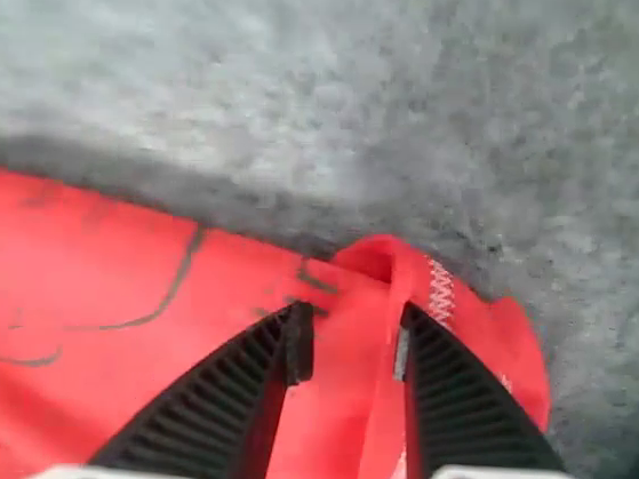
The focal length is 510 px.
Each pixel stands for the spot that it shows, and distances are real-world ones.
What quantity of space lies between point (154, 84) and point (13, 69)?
1.35 inches

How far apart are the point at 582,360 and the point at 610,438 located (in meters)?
0.037

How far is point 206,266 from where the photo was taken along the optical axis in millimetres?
141

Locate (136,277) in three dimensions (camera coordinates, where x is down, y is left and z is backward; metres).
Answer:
(0.010, 0.049, -0.143)

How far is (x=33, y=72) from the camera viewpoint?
0.128 m

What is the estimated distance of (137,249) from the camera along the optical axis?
0.462 feet

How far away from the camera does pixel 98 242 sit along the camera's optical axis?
0.462 ft

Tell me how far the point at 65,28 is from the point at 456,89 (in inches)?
3.64

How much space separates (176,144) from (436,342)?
0.080 m

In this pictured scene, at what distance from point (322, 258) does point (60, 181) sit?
0.072m

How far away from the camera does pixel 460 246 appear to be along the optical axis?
0.140 metres

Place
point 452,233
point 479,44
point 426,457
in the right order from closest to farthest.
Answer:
1. point 426,457
2. point 479,44
3. point 452,233

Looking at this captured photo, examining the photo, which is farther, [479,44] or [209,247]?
[209,247]

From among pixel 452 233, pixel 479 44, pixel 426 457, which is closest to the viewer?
pixel 426 457

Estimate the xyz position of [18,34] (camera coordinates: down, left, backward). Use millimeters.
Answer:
(-48, 70, -124)

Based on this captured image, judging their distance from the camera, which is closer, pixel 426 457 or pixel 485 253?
pixel 426 457

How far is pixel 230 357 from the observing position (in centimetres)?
11.0

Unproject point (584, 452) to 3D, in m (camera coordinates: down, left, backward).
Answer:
(0.073, -0.091, -0.172)

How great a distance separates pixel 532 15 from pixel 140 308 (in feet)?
0.403

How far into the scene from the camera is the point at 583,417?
165 mm

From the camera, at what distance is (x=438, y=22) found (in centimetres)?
11.5

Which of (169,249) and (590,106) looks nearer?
(590,106)

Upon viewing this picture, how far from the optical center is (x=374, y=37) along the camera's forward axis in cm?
11.8
